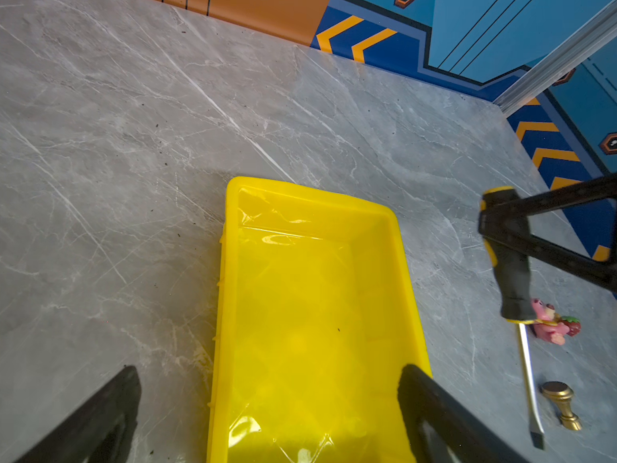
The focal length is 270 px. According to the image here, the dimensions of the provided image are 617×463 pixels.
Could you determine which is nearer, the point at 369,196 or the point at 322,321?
the point at 322,321

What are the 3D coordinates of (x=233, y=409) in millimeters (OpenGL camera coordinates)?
(-64, -139, -219)

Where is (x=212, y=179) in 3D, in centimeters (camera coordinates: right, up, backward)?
(-11.4, 5.6, -29.8)

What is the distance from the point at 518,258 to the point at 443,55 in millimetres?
615

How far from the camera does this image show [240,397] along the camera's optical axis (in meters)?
0.225

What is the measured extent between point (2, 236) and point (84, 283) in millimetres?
75

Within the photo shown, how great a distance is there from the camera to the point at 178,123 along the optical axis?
0.308 m

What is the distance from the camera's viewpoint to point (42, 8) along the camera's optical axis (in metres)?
0.284

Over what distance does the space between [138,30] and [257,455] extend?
0.487 metres

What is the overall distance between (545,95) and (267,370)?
0.908 metres

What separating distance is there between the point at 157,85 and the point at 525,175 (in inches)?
29.43

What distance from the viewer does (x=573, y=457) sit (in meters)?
0.376

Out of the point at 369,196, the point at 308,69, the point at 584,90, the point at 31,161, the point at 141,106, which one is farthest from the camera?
the point at 584,90

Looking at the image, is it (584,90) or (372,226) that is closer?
(372,226)

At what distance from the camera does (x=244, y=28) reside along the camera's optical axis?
44.0 cm

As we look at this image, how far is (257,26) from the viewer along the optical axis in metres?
0.483

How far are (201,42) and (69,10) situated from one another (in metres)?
0.165

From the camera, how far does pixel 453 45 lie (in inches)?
24.62

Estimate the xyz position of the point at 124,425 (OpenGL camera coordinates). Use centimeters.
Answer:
(-5.7, -5.6, -7.6)

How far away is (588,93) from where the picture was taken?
2.240ft

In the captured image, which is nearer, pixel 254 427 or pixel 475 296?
pixel 254 427

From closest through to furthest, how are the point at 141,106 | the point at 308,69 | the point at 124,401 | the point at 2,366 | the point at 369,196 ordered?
1. the point at 124,401
2. the point at 2,366
3. the point at 141,106
4. the point at 369,196
5. the point at 308,69

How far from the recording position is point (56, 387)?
0.174 metres
